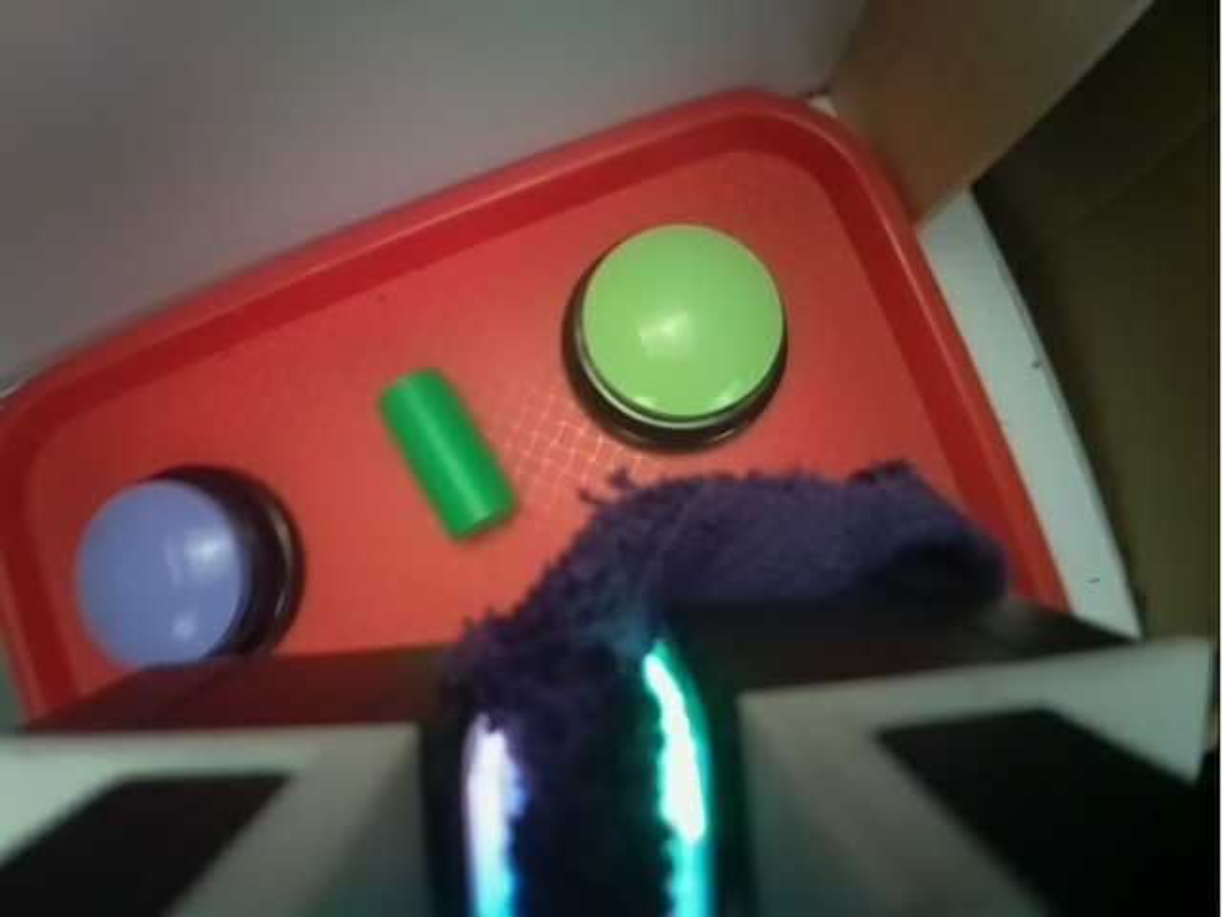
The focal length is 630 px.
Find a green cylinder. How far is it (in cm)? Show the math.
Location: (447, 453)
Edge pixels: (404, 377), (488, 525)
Apparent size = √((488 − 404)² + (525 − 377)²) = 170 px
Actual size ≈ 6.6 cm
Depth = focal length × actual size ÷ apparent size = 630 × 6.6 ÷ 170 = 24.5 cm
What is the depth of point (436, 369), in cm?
26.5
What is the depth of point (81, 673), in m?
0.263
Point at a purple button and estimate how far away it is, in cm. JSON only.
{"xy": [163, 562], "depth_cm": 23.3}
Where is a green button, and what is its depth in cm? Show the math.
Location: (680, 306)
Edge pixels: (581, 322), (783, 322)
Apparent size = 783 − 581 = 202 px
Actual size ≈ 7.5 cm
Depth = focal length × actual size ÷ apparent size = 630 × 7.5 ÷ 202 = 23.4 cm
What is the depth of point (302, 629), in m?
0.258
